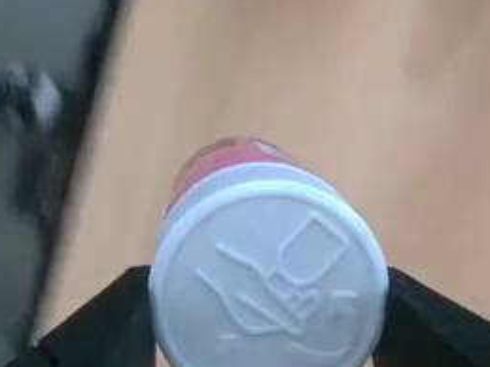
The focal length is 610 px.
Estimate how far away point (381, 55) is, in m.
0.238
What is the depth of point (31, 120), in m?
1.266
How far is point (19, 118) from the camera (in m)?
1.271
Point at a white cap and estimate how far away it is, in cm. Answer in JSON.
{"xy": [267, 290], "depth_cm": 9.6}
